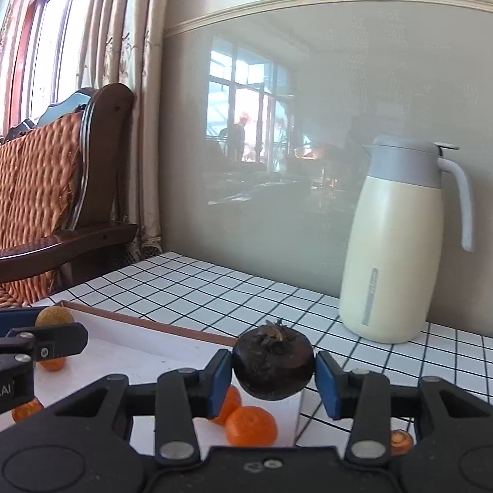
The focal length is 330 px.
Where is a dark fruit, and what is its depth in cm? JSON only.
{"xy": [273, 359], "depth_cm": 13.5}
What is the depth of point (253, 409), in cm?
25.4
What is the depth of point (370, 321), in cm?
41.5
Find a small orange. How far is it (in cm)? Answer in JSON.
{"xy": [251, 426], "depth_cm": 23.9}
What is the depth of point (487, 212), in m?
0.420
